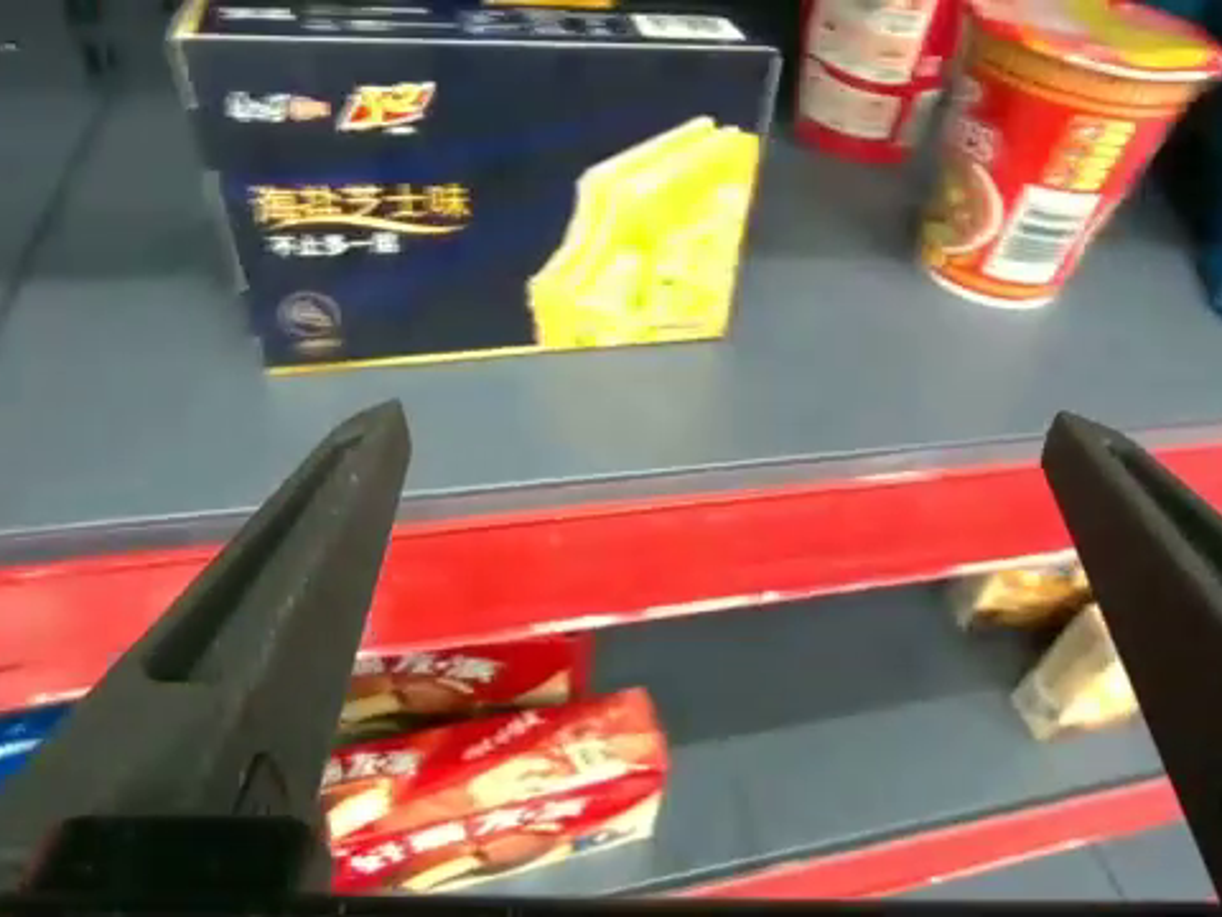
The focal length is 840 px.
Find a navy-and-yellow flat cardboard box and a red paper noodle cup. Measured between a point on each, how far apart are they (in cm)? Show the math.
Navy-and-yellow flat cardboard box: at (474, 217), depth ≈ 26.5 cm
Red paper noodle cup: at (1047, 166), depth ≈ 32.0 cm
Difference in the image plane ≈ 21.0 cm
Depth difference = 32.0 - 26.5 = 5.5 cm
Straight-line distance = √(difference in the image plane² + depth difference²) = √(21.0² + 5.5²) = 21.7 cm
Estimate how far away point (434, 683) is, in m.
0.575
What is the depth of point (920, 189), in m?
0.444
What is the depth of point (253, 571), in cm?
9.0
